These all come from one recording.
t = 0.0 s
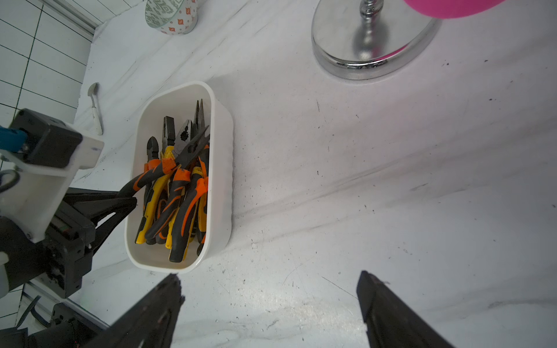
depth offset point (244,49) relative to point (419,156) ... 5.2 inches
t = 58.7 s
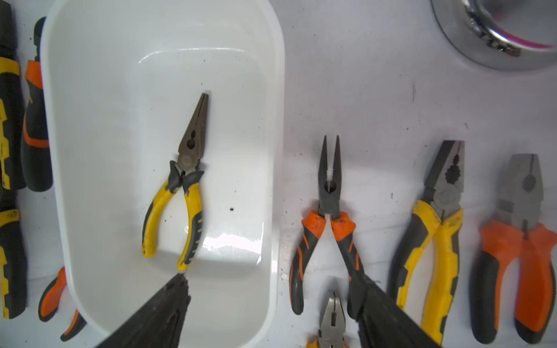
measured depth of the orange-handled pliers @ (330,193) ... 6.8 inches
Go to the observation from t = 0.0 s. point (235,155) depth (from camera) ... 12.1 inches
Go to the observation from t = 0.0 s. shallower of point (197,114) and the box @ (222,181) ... The box @ (222,181)
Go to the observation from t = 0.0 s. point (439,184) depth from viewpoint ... 7.7 inches
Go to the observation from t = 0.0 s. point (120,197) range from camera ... 8.8 inches
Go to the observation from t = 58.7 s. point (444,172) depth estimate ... 6.3 inches
